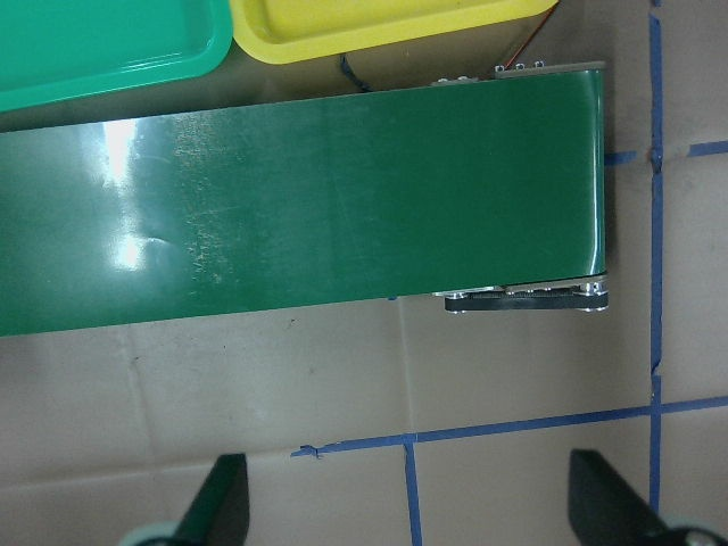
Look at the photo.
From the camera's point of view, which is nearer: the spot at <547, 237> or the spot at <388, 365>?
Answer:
spot at <547, 237>
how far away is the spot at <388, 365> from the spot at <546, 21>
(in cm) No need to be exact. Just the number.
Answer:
32
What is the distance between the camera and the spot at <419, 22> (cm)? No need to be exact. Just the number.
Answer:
40
